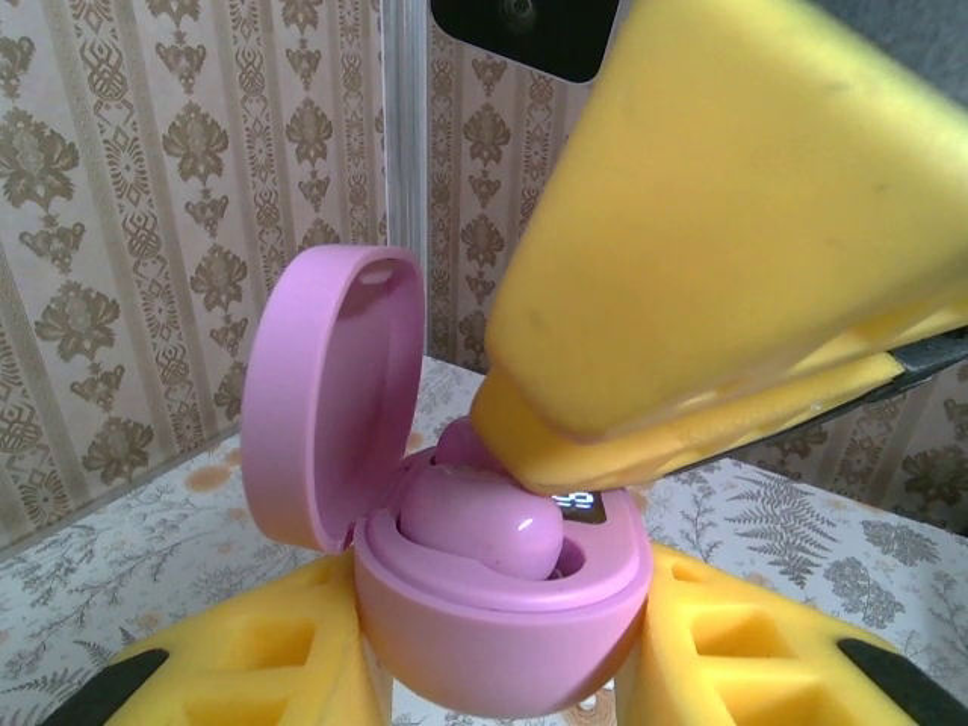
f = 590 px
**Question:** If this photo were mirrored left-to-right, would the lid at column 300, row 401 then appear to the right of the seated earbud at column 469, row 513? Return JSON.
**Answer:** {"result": "yes"}

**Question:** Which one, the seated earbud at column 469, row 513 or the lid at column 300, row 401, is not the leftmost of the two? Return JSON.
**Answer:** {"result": "the seated earbud"}

